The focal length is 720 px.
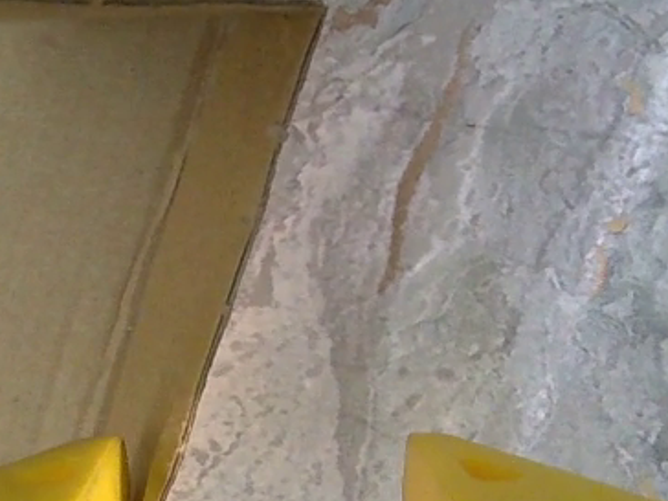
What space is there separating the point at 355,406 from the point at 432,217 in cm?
3.3

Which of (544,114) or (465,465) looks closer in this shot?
(465,465)

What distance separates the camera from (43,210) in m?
0.114

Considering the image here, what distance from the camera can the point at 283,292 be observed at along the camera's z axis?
0.384ft

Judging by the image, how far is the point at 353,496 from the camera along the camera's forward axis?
0.124 metres

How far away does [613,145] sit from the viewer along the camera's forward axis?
0.363 feet

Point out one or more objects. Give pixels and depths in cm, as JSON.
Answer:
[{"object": "side wall", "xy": [222, 230], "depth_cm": 11.3}]

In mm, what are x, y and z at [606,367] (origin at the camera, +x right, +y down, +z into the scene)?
(42, 18, 118)

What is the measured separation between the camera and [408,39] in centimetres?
10.8

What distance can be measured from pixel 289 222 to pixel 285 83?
0.072ft

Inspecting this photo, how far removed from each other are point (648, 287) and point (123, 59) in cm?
8.8

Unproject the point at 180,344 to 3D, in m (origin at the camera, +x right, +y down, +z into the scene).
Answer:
(-0.025, 0.015, 0.118)

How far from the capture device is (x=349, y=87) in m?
0.109

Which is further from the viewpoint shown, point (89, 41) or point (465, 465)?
point (89, 41)

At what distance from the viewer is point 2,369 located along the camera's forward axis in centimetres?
12.1

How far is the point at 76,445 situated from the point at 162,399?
0.038m

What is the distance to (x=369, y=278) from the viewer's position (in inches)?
4.57

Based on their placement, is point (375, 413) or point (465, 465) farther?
point (375, 413)
